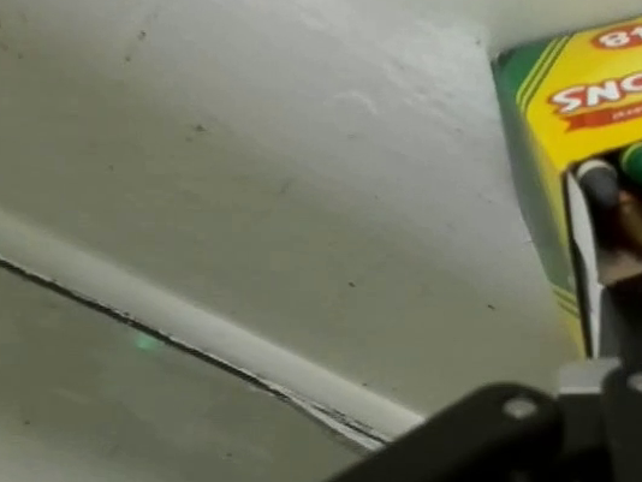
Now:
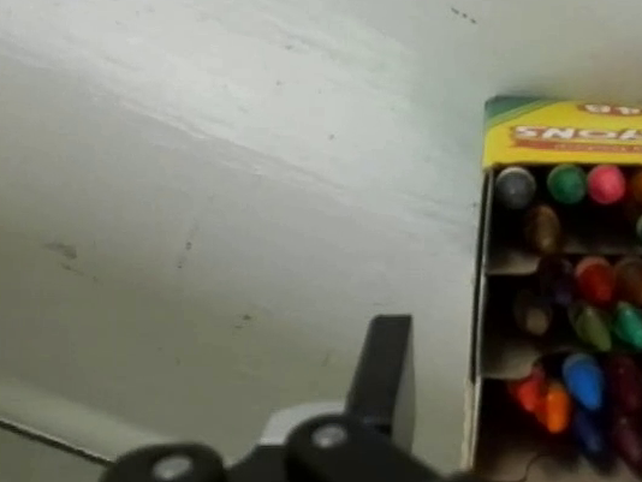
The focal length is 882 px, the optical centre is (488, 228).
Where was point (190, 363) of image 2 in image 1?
[124, 171]
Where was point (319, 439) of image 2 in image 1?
on the gripper
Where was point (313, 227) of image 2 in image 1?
[290, 39]
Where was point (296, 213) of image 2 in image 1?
[274, 19]
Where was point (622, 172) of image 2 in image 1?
moved
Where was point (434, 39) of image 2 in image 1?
out of view
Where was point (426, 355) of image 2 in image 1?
[391, 198]
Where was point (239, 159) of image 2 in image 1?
out of view
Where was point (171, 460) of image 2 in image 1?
on the gripper
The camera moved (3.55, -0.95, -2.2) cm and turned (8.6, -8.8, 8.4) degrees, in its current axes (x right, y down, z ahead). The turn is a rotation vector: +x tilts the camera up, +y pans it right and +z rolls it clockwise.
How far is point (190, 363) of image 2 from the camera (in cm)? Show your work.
Match in image 1: (124, 171)
Lens distortion: small
Corrected for the turn = (124, 171) rotated by (-8.6, 8.8, -8.4) degrees = (278, 345)
Disparity in x = 278 − 190 = 88 px
Pixels from centre = 278 − 488 = -210 px
Depth = (focal length × move right − pixels from centre × move ahead) / disparity = (882 × 3.55 − (-210) × (-2.2)) / 88 = (3131.1 − 462) / 88 = 2669.1 / 88 = 30.3 cm
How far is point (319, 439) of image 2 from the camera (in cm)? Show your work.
Match in image 1: it moves with the camera, so can't triangulate
Depth ≈ 11.3 cm
